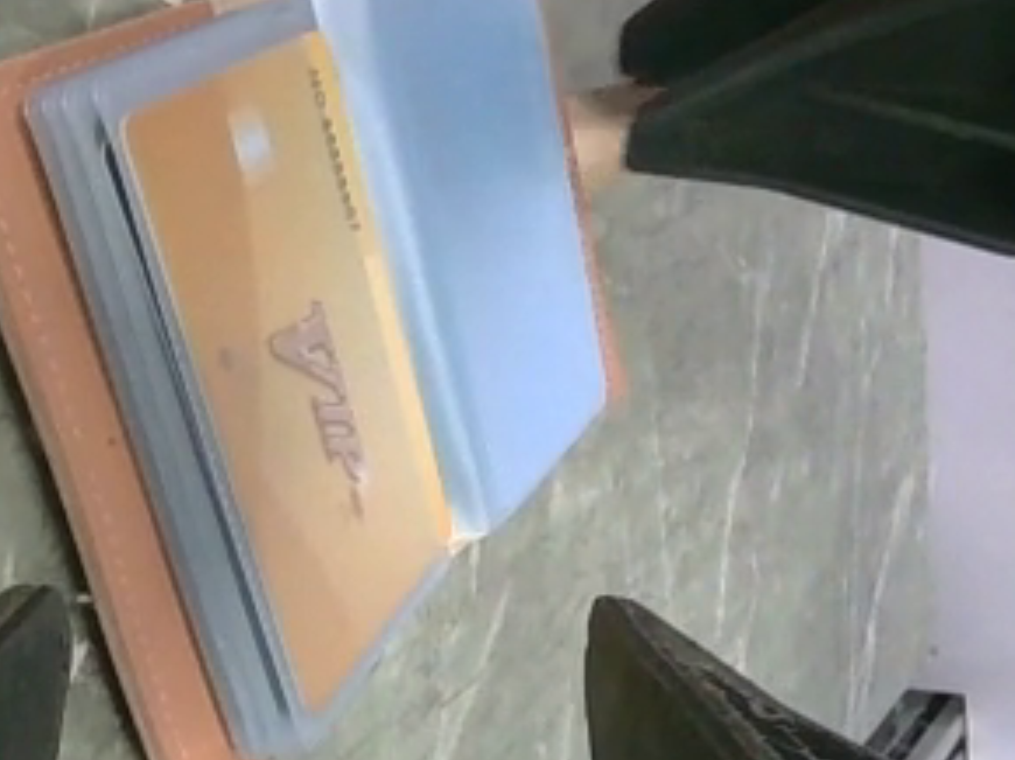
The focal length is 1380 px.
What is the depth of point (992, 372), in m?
0.62
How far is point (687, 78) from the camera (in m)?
0.25
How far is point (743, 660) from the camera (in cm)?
39.4
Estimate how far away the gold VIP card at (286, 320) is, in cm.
19.9
